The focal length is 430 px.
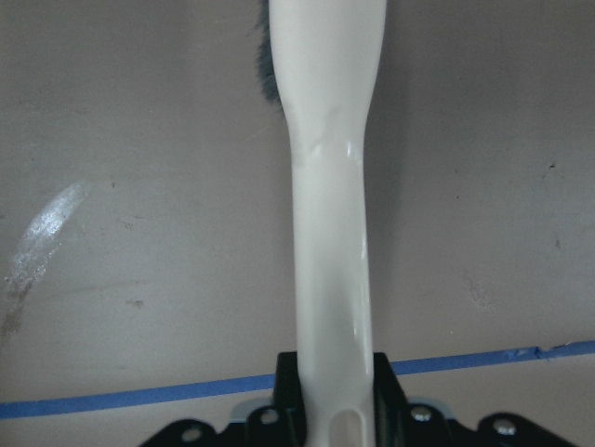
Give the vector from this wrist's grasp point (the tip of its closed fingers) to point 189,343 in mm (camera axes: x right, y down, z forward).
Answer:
(-78, 14, 99)

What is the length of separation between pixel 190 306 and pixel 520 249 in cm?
21.4

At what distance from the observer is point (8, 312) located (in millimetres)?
239

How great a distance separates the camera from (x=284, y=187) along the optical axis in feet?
0.823

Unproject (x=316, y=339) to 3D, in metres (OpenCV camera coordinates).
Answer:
(0.005, 0.036, 0.136)

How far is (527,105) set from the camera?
26.7 cm

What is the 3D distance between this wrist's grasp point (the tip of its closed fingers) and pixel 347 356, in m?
0.030

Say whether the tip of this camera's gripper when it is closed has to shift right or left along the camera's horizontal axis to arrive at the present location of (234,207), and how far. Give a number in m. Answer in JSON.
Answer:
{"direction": "left", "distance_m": 0.049}

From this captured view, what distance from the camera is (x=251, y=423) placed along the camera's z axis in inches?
4.37

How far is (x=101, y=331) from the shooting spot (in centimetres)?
24.9

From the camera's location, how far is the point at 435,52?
25.1 centimetres

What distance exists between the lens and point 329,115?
137mm

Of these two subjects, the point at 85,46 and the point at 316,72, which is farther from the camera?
the point at 85,46

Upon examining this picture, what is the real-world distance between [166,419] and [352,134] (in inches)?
8.59

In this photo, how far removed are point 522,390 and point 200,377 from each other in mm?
223

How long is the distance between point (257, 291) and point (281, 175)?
71mm

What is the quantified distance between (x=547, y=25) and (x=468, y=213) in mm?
122

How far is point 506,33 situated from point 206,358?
265 mm

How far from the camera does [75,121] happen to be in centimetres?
22.7

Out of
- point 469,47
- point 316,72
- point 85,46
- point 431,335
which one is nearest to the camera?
point 316,72

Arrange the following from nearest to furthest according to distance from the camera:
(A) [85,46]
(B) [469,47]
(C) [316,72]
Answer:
1. (C) [316,72]
2. (A) [85,46]
3. (B) [469,47]

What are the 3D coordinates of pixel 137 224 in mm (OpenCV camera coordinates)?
(-91, 1, 241)

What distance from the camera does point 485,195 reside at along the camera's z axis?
273 mm

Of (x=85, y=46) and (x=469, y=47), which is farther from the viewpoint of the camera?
(x=469, y=47)

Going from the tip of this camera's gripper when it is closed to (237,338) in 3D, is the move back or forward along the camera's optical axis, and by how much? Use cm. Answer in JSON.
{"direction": "forward", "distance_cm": 10.3}

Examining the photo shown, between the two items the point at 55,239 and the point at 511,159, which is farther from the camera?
the point at 511,159

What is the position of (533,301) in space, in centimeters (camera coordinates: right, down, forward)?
(15.9, 5.3, 29.3)
